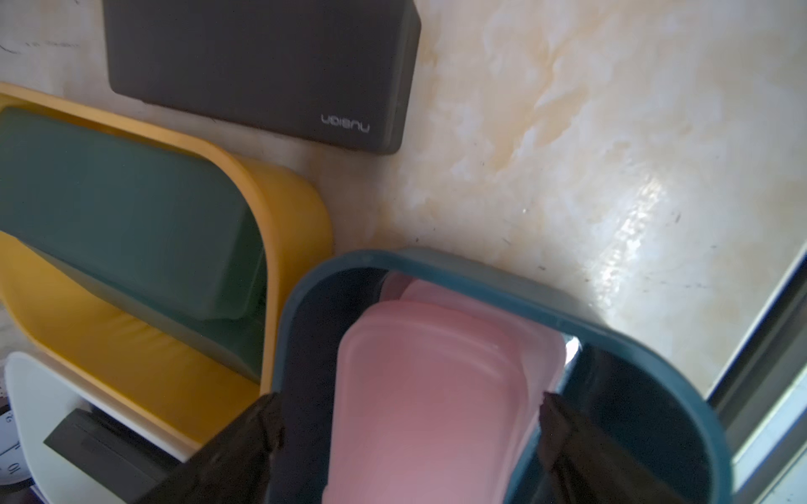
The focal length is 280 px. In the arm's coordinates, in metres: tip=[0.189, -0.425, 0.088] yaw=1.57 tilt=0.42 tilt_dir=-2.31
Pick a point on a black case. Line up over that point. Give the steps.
Black case: pixel (304, 69)
Spot straight below the gripper: (449, 313)
Error right in the image ≈ -0.071 m
Error up in the image ≈ 0.124 m
Image right, in the arm's axes = (cos(yaw), sin(yaw)) = (cos(1.57), sin(1.57)) = (0.001, 1.000)
Image up, in the arm's axes = (-sin(yaw), cos(yaw)) = (-1.000, 0.001)
Move = error right * image right + error up * image up = -0.071 * (0.001, 1.000) + 0.124 * (-1.000, 0.001) = (-0.124, -0.071) m
Goal = tip + move = (0.189, -0.425) + (-0.124, -0.071) = (0.065, -0.496) m
Length of the move = sqrt((-0.124)^2 + (-0.071)^2) = 0.143 m
Already lined up (within 0.02 m)? 0.143 >= 0.02, so no
